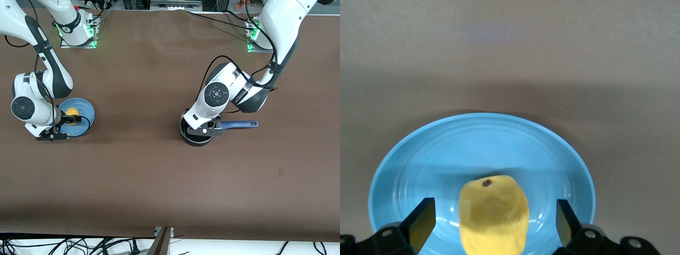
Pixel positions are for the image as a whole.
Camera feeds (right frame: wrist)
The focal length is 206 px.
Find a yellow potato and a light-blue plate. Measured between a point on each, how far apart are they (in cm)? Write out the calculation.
Yellow potato: pixel (493, 213), depth ≈ 15.4 cm
Light-blue plate: pixel (447, 154), depth ≈ 18.3 cm
Offset across the image ≈ 6.0 cm
Depth offset = 18.3 − 15.4 = 2.9 cm
Total distance = √(offset across the image² + depth offset²) = √(6.0² + 2.9²) = 6.7 cm
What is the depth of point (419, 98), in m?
0.172
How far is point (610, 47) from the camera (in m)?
0.166
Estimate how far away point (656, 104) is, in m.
0.185
